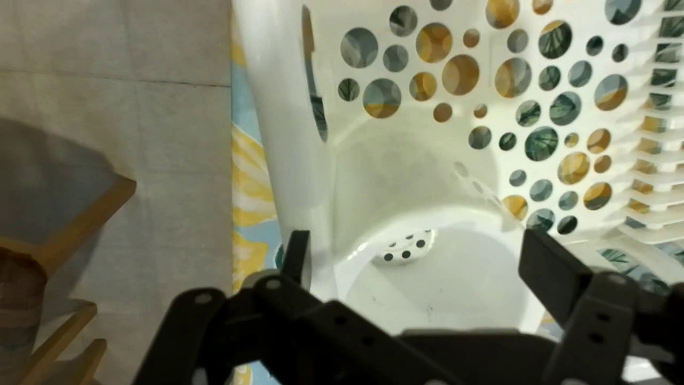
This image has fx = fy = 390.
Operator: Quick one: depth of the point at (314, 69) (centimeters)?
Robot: The camera is 23.4cm from the point at (314, 69).
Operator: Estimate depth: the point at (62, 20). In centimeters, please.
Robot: Looks like 87.0cm.
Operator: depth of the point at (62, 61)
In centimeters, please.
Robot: The point at (62, 61) sits about 90.1cm away.
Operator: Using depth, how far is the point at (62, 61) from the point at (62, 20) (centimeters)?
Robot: Approximately 8.8cm.
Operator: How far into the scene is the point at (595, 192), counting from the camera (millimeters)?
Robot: Approximately 292mm.
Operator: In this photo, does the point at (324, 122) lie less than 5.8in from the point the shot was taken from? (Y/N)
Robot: N
